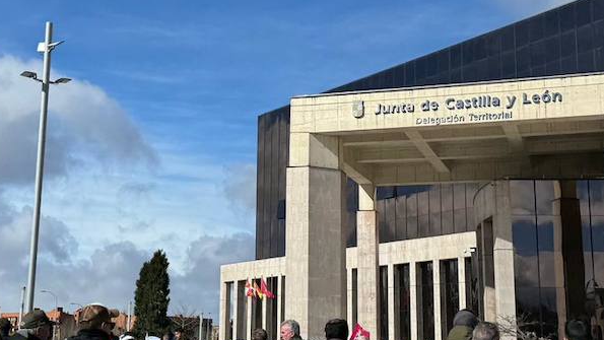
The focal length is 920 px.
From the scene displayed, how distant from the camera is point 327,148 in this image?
110 ft

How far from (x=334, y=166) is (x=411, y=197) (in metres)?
28.6

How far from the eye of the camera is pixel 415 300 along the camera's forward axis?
5964 centimetres

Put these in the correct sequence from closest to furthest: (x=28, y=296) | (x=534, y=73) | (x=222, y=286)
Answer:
(x=28, y=296) → (x=534, y=73) → (x=222, y=286)

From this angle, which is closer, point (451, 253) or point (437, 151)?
point (437, 151)

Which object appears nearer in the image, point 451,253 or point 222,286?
point 451,253

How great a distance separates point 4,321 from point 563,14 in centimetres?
4571

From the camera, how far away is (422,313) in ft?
194

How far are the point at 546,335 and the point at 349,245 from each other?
3152cm

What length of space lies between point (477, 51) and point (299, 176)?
84.3 ft

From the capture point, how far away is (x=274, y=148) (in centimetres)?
7034

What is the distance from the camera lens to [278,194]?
68.8 m

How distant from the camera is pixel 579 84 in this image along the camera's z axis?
103ft

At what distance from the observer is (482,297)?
40.2 m

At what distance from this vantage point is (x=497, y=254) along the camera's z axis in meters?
37.1

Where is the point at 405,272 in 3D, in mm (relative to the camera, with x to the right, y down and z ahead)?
(6846, 6810, 61288)

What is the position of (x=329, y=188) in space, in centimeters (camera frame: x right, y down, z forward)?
(98, 66, 3334)

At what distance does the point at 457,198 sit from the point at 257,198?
64.6ft

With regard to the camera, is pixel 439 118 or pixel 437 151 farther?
pixel 437 151

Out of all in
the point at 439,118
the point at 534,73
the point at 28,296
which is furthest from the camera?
the point at 534,73

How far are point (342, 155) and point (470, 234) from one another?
2236cm

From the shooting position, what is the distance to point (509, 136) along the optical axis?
34404 millimetres

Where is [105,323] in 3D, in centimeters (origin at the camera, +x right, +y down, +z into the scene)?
(-143, 111, 661)
